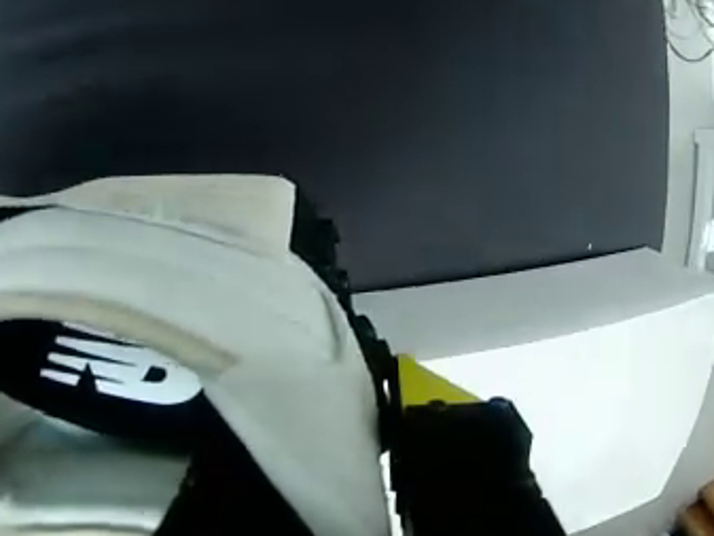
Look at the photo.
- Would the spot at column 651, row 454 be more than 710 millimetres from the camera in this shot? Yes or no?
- no
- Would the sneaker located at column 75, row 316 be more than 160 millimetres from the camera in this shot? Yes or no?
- no
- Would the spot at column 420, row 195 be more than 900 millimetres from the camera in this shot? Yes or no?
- no
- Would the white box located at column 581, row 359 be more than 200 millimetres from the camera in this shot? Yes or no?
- yes
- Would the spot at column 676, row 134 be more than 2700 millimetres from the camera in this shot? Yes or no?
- no
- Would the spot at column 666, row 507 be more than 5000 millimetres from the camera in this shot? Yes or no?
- no
